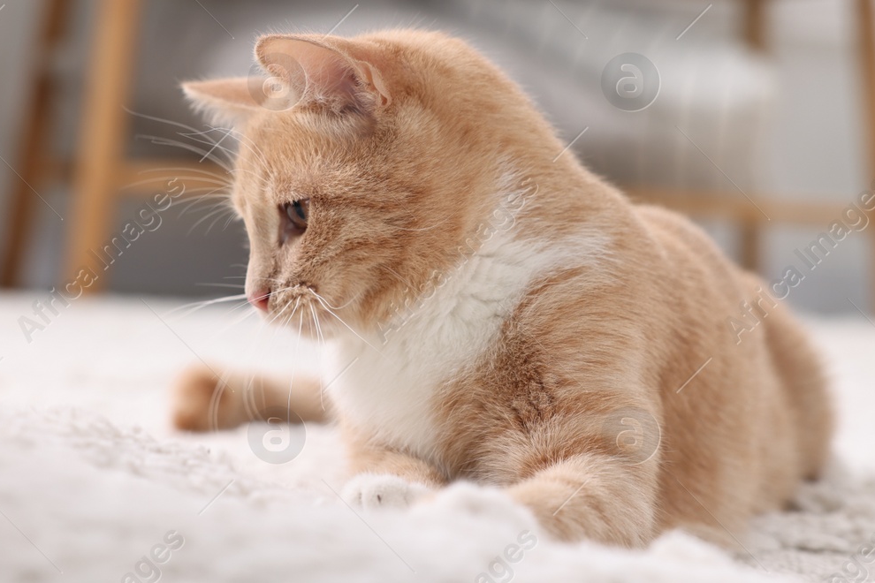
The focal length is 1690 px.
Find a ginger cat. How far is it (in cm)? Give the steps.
Location: (497, 301)
Edges: (186, 92), (786, 499)
Apparent size = √((786 - 186)² + (499 - 92)²) = 725 px
Actual size ≈ 32.1 cm
Distance from the camera = focal length · actual size / apparent size = 1690 · 32.1 / 725 = 74.8 cm
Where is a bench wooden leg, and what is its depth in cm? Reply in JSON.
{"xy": [107, 91], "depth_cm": 157.2}
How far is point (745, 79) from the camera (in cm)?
181.7
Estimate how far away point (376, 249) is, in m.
0.74
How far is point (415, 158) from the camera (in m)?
0.74
